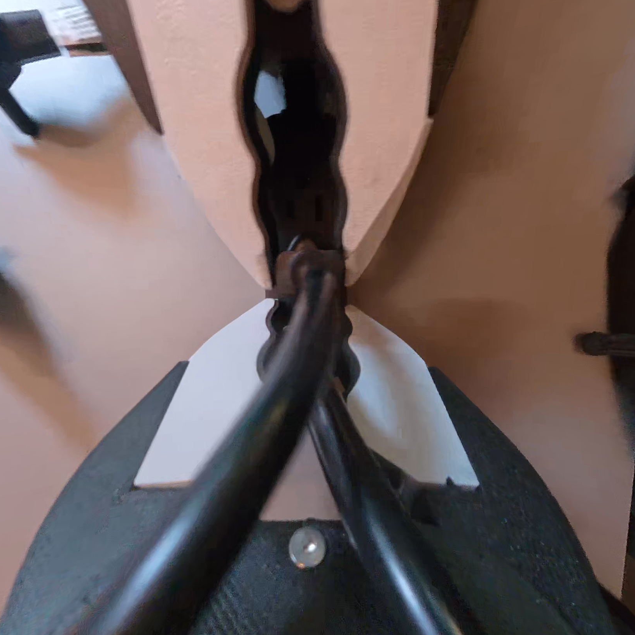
The camera's distance to the spot at pixel (34, 328) is greater than its distance to the spot at pixel (331, 314) by 8.7 cm.
From the viewpoint of this photo, the spot at pixel (12, 554) is 16.2 cm away.
The spot at pixel (383, 518) has a depth from the camera of 5.3 cm.
